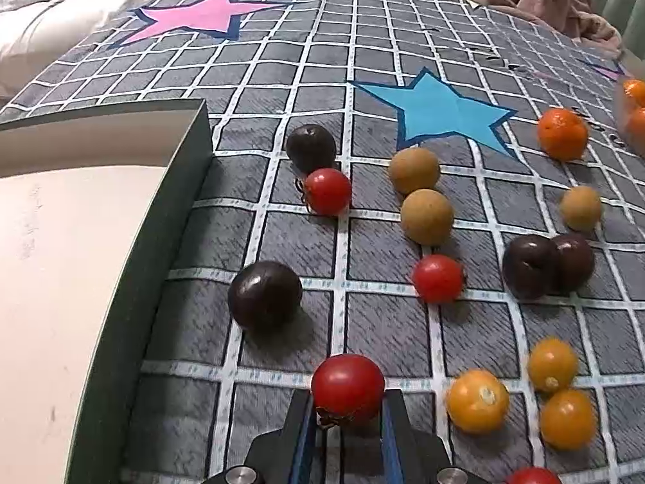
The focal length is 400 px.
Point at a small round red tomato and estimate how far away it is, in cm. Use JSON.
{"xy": [348, 388], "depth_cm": 11.3}
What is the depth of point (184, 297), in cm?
15.3
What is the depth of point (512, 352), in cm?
15.6
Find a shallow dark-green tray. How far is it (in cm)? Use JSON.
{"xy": [139, 240], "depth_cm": 12.6}
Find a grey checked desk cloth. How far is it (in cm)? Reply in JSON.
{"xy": [634, 324], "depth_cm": 17.2}
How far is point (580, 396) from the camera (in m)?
0.128
